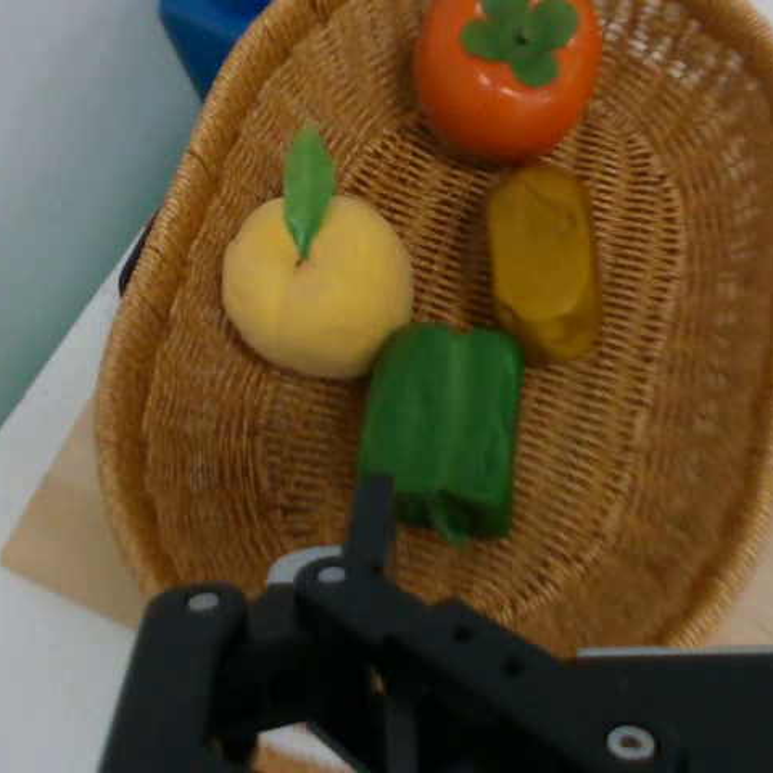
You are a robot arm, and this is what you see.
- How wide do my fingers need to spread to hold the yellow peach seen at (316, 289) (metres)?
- Approximately 0.079 m.
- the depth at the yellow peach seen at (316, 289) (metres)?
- Approximately 0.392 m.
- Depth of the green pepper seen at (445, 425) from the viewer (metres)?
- Approximately 0.375 m.
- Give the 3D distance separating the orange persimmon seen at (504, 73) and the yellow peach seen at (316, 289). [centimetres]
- Approximately 13.0 cm.
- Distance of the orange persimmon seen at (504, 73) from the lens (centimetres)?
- Approximately 42.9 cm.
